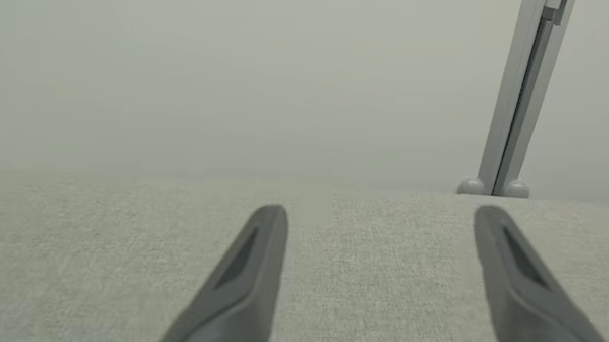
* **straight-line distance the grey post located at 548,10 to the spot at 372,160 (meters):** 0.31
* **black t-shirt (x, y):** No black t-shirt in view
